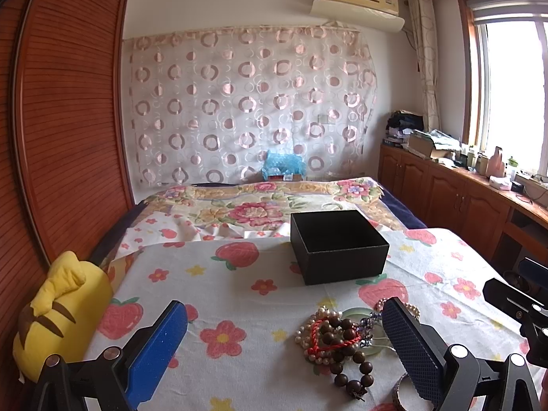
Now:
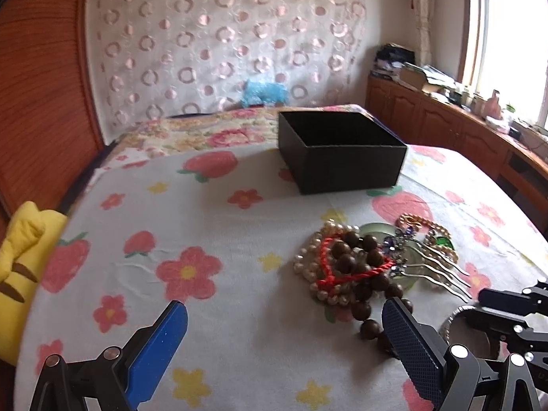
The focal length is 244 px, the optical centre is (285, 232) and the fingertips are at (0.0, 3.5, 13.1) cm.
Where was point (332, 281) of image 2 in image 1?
[317, 349]
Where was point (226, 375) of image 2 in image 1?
[246, 403]
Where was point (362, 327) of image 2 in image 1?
[336, 378]
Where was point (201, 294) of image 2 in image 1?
[232, 352]
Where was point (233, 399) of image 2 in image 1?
out of view
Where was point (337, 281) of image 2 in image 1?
[321, 349]
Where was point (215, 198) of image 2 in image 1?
[241, 285]
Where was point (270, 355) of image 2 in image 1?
[274, 393]
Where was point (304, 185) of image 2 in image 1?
[307, 279]
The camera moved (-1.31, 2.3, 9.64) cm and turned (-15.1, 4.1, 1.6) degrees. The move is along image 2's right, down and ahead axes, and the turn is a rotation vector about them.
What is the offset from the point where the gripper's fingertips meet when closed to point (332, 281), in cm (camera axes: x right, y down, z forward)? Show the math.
Same point in image 1: (317, 349)
Lens distortion: too large to triangulate
Depth by eye ≈ 15.0 cm
Right of the camera = (x − centre x) × depth ÷ focal length = (332 − 285) × 15.0 ÷ 244 = 2.9 cm
Down from the camera = (y − centre y) × depth ÷ focal length = (281 − 232) × 15.0 ÷ 244 = 3.0 cm
From the fingertips = (right, down, depth) − fingertips = (2.9, 3.0, 15.0) − (0.0, 3.5, 13.1) = (2.9, -0.5, 1.9) cm
If I closed now, would that point be between the fingertips? no
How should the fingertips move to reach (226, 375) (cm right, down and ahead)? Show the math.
Same point in image 1: (246, 403)
Lens distortion: too large to triangulate
Depth by eye ≈ 12.7 cm
Right of the camera ≈ -3.6 cm
Down from the camera ≈ 8.7 cm
From the fingertips = (right, down, depth) − fingertips = (-3.6, 8.7, 12.7) − (0.0, 3.5, 13.1) = (-3.6, 5.2, -0.4) cm
If I closed now, would that point be between the fingertips? no
